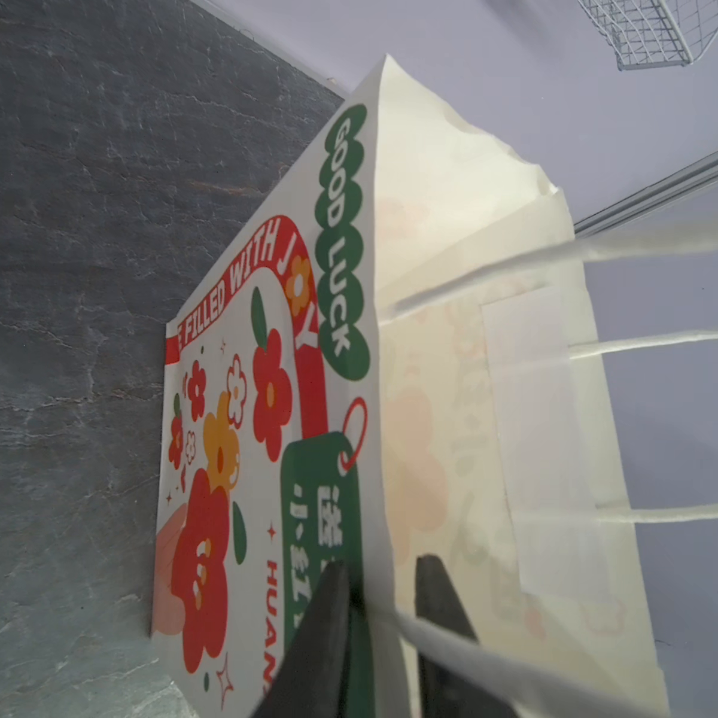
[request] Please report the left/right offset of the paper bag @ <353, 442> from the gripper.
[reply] 0.4 cm to the left
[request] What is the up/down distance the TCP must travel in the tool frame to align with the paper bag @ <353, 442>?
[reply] 2.4 cm up
